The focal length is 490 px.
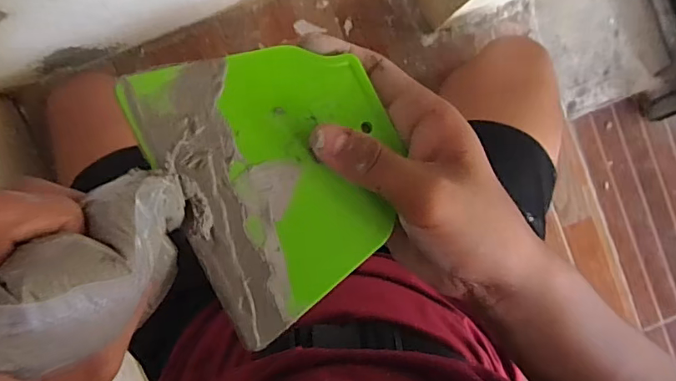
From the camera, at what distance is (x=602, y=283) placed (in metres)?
0.864

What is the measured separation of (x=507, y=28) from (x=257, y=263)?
0.734 m

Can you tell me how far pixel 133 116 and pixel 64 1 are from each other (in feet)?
1.416

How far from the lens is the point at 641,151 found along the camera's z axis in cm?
86.0

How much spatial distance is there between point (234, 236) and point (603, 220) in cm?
82.2

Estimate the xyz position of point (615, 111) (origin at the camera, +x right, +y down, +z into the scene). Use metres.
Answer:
(0.476, -0.135, 0.842)

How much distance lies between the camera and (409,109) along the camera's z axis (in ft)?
0.752

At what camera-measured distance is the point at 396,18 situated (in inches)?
30.80

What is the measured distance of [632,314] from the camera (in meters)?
0.880

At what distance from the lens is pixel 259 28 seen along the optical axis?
2.512ft

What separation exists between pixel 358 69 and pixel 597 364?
8.80 inches

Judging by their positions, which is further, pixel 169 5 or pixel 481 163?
pixel 169 5

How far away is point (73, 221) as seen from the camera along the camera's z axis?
0.533 feet

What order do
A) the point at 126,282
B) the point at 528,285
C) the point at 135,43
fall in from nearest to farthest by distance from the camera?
the point at 126,282, the point at 528,285, the point at 135,43

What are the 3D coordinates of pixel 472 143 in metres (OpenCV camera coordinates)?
(0.062, -0.022, 0.224)

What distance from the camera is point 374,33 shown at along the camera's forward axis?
780 millimetres

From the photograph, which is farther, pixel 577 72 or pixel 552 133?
pixel 577 72

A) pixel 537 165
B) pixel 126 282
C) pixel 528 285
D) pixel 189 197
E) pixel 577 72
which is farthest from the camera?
pixel 577 72

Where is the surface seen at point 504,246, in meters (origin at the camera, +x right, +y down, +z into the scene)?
(0.074, 0.025, 0.219)

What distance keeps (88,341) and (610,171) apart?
897 millimetres

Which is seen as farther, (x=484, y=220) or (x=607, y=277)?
(x=607, y=277)

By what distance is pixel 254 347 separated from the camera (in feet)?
0.680

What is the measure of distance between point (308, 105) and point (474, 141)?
7.9 centimetres
